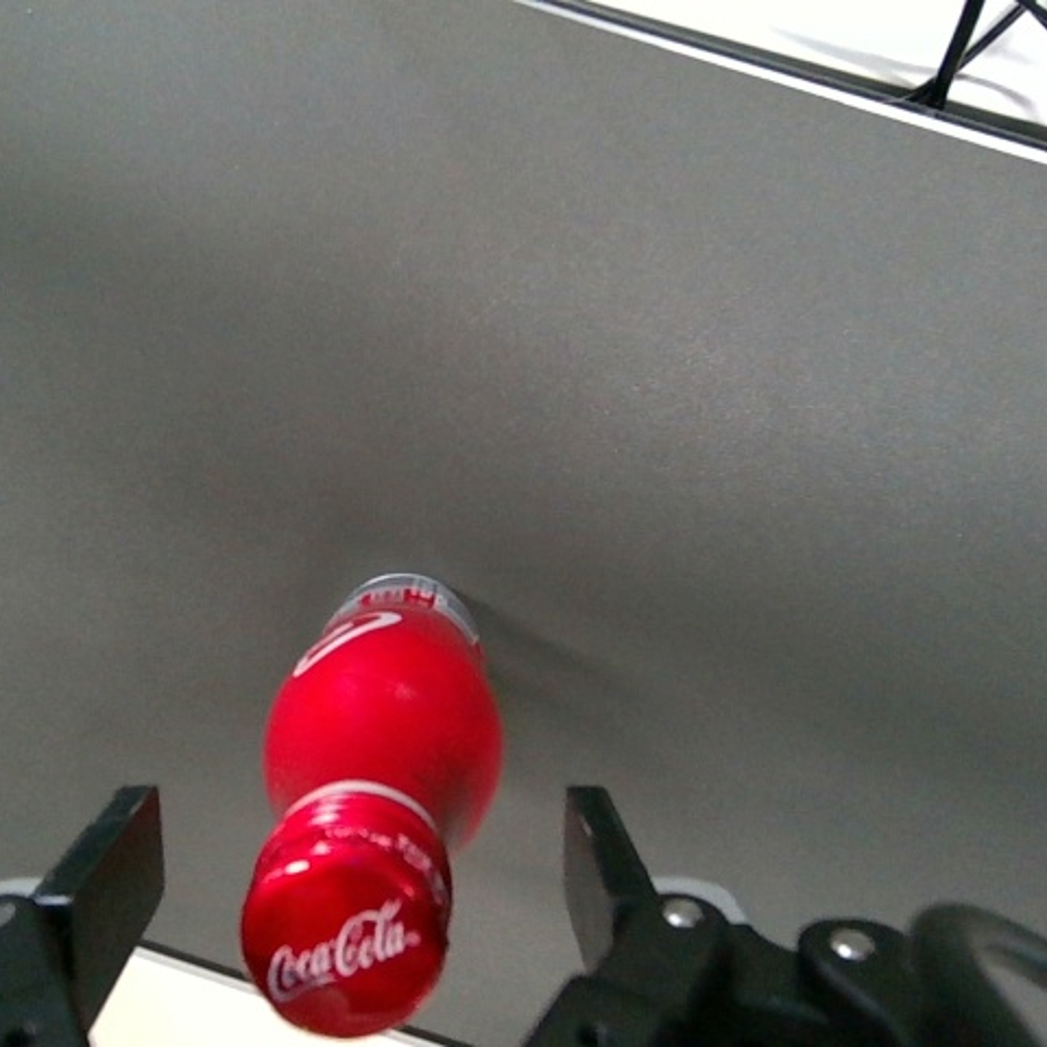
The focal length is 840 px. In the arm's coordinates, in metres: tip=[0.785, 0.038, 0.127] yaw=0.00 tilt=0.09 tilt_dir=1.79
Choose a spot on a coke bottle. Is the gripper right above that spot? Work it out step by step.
Coke bottle: pixel (378, 819)
Going straight down, the gripper lands at: (352, 813)
Gap right in the picture ≈ 0.008 m
Gap up in the picture ≈ 0.015 m
Picture right, in the arm's axes = (cos(yaw), sin(yaw)) = (cos(0.00), sin(0.00)) = (1.000, 0.000)
Picture up, in the arm's axes = (-sin(yaw), cos(yaw)) = (0.000, 1.000)
Move = gap right × picture right + gap up × picture up = 0.008 × (1.000, 0.000) + 0.015 × (0.000, 1.000) = (0.008, 0.015) m
Target = tip + move = (0.785, 0.038) + (0.008, 0.015) = (0.793, 0.053) m
Distance to move = √(0.008² + 0.015²) = 0.017 m
Lined up (within 0.02 m)? 0.017 < 0.02, so yes
